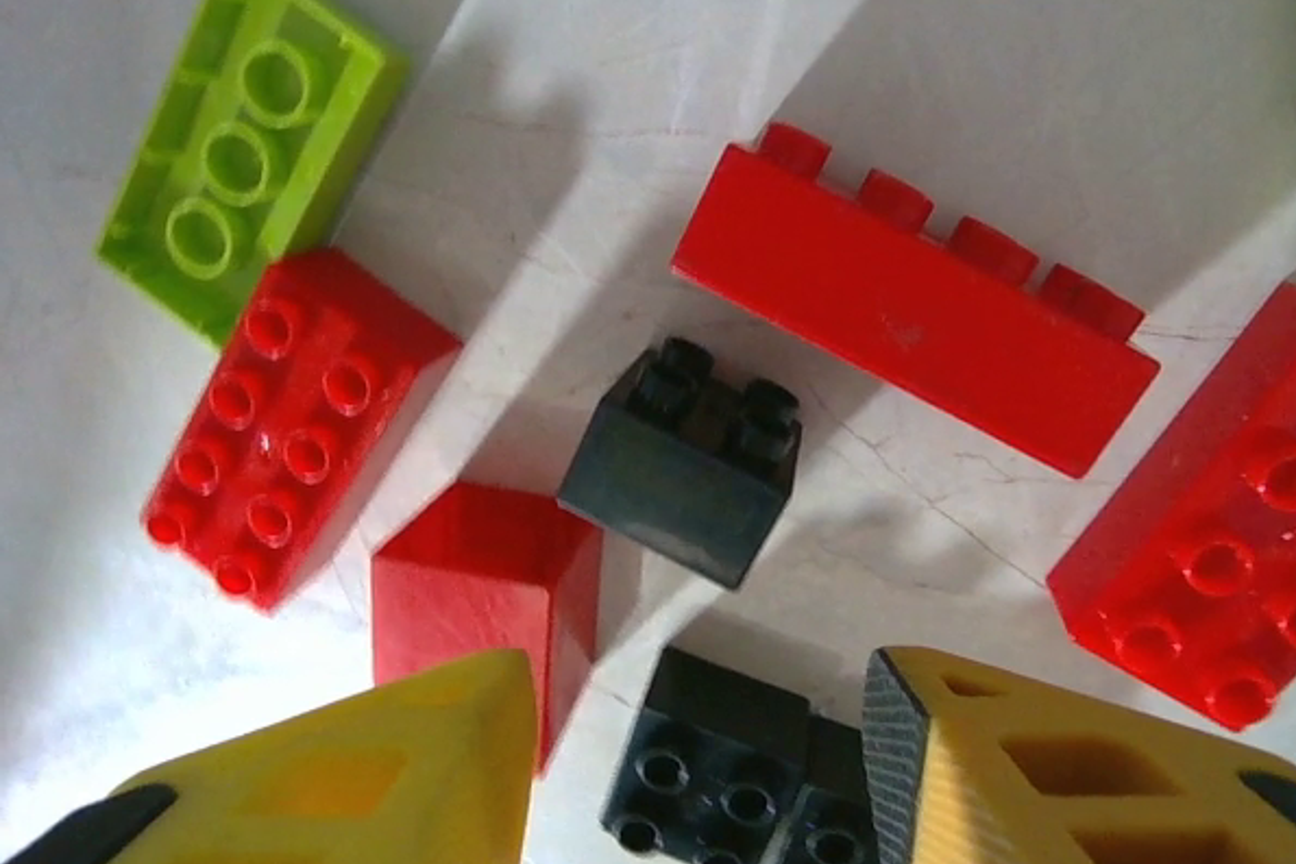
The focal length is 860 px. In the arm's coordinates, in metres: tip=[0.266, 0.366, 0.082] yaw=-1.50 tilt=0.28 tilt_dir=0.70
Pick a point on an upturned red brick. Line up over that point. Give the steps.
Upturned red brick: pixel (484, 588)
Going straight down, the gripper lands at: (739, 554)
Gap right in the picture ≈ -0.041 m
Gap up in the picture ≈ -0.010 m
Picture right, in the arm's axes = (cos(yaw), sin(yaw)) = (cos(-1.50), sin(-1.50)) = (0.071, -0.997)
Picture up, in the arm's axes = (-sin(yaw), cos(yaw)) = (0.997, 0.071)
Move = gap right × picture right + gap up × picture up = -0.041 × (0.071, -0.997) + (-0.010) × (0.997, 0.071) = (-0.013, 0.040) m
New position = tip + move = (0.266, 0.366) + (-0.013, 0.040) = (0.253, 0.406) m
Length of the move = √((-0.013)² + 0.040²) = 0.042 m
Lined up already (within 0.02 m)? 0.042 ≥ 0.02, so no
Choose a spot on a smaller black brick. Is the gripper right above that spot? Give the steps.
Smaller black brick: pixel (685, 462)
Going straight down, the gripper lands at: (739, 554)
Gap right in the picture ≈ -0.008 m
Gap up in the picture ≈ 0.014 m
Picture right, in the arm's axes = (cos(yaw), sin(yaw)) = (cos(-1.50), sin(-1.50)) = (0.071, -0.997)
Picture up, in the arm's axes = (-sin(yaw), cos(yaw)) = (0.997, 0.071)
Move = gap right × picture right + gap up × picture up = -0.008 × (0.071, -0.997) + 0.014 × (0.997, 0.071) = (0.013, 0.009) m
New position = tip + move = (0.266, 0.366) + (0.013, 0.009) = (0.279, 0.375) m
Length of the move = √(0.013² + 0.009²) = 0.016 m
Lined up (within 0.02 m)? 0.016 < 0.02, so yes
